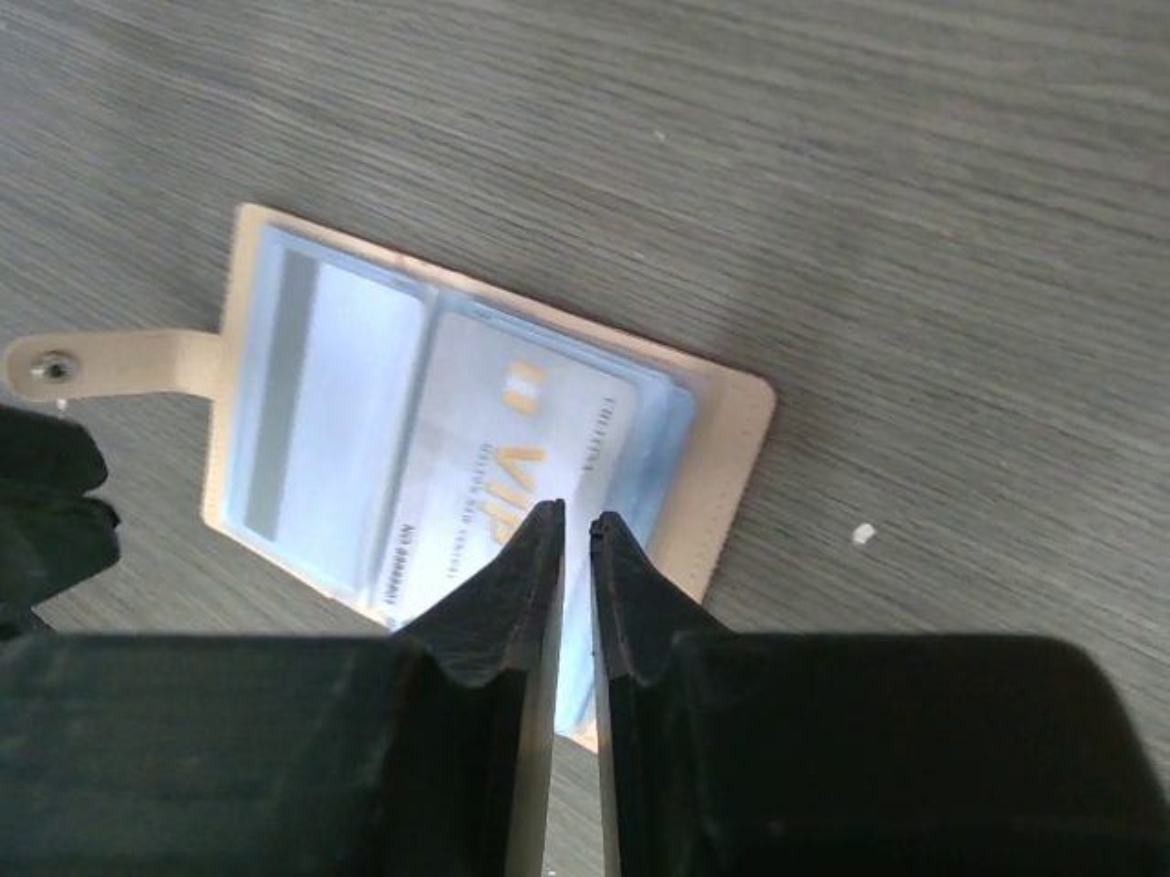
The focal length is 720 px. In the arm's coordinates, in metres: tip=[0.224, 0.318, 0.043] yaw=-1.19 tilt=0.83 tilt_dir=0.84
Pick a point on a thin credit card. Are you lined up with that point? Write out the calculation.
Thin credit card: at (521, 424)
Where the gripper would land if lowered straight down: (613, 503)
Gap right in the image ~ -0.023 m
Gap up in the image ~ 0.017 m
Image right, in the arm's axes = (cos(yaw), sin(yaw)) = (cos(-1.19), sin(-1.19)) = (0.372, -0.928)
Image up, in the arm's axes = (-sin(yaw), cos(yaw)) = (0.928, 0.372)
Move = gap right * image right + gap up * image up = -0.023 * (0.372, -0.928) + 0.017 * (0.928, 0.372) = (0.007, 0.028) m
Target = tip + move = (0.224, 0.318) + (0.007, 0.028) = (0.231, 0.346) m
Length of the move = sqrt(0.007**2 + 0.028**2) = 0.029 m
Lined up (within 0.02 m)? 0.029 >= 0.02, so no
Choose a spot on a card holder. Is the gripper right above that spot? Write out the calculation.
Card holder: at (399, 401)
Where the gripper would land if lowered straight down: (613, 503)
Gap right in the image ~ -0.059 m
Gap up in the image ~ 0.022 m
Image right, in the arm's axes = (cos(yaw), sin(yaw)) = (cos(-1.19), sin(-1.19)) = (0.372, -0.928)
Image up, in the arm's axes = (-sin(yaw), cos(yaw)) = (0.928, 0.372)
Move = gap right * image right + gap up * image up = -0.059 * (0.372, -0.928) + 0.022 * (0.928, 0.372) = (-0.002, 0.063) m
Target = tip + move = (0.224, 0.318) + (-0.002, 0.063) = (0.222, 0.381) m
Length of the move = sqrt((-0.002)**2 + 0.063**2) = 0.063 m
Lined up (within 0.02 m)? 0.063 >= 0.02, so no
